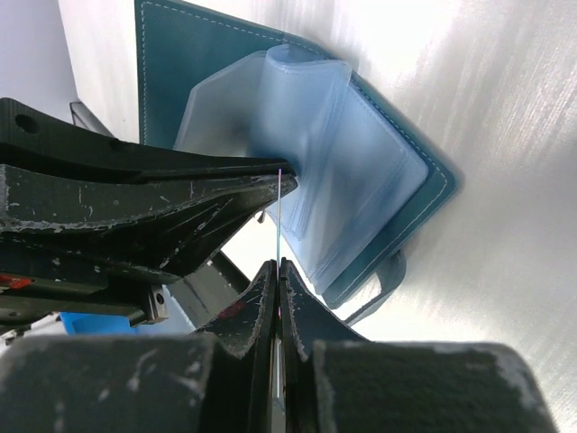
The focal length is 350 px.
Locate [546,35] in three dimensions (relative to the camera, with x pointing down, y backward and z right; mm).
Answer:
(-49, -93, 69)

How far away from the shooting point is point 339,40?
146mm

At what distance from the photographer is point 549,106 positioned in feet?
0.319

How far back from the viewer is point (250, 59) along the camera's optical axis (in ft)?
0.497

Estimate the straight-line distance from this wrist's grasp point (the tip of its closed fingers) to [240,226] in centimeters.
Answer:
4.6

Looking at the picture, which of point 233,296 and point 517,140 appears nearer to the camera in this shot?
point 517,140

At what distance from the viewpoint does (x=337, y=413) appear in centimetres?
3.0

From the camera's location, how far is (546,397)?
0.121m

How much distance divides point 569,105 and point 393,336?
4.67 inches

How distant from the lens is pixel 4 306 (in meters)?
0.130

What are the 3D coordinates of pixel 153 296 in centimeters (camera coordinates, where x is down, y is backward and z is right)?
(3.8, -17.6, -6.7)

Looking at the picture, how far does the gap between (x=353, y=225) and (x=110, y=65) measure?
1.220 feet

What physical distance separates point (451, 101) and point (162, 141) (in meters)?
0.143

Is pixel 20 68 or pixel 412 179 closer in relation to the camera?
pixel 412 179

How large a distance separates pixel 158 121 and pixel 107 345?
16.9cm

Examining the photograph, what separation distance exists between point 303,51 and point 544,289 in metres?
0.126

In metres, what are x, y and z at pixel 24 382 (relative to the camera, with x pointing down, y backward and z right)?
(0.014, -0.031, -0.023)

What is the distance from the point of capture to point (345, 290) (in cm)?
18.1

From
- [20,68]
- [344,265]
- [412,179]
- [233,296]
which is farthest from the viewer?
[20,68]

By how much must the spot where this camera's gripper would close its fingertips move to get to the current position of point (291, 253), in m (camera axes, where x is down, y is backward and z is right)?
(0.001, -0.070, 0.006)

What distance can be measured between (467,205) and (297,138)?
0.266 ft

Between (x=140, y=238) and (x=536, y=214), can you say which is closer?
(x=536, y=214)

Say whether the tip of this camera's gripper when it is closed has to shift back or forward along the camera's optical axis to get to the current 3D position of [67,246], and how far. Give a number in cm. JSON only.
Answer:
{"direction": "back", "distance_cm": 2.2}

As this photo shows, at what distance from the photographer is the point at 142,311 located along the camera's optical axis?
17.2 cm

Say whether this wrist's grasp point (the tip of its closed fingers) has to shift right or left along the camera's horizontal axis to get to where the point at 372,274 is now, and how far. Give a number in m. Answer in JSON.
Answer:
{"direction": "right", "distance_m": 0.043}

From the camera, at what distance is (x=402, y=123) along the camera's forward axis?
13.4 centimetres

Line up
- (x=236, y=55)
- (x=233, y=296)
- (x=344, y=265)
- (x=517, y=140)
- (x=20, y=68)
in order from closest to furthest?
(x=517, y=140) → (x=236, y=55) → (x=344, y=265) → (x=233, y=296) → (x=20, y=68)
